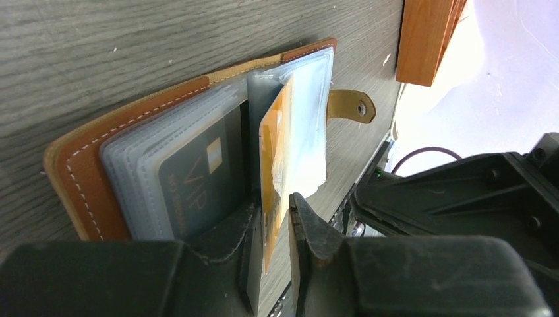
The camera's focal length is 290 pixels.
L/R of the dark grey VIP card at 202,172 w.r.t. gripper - left
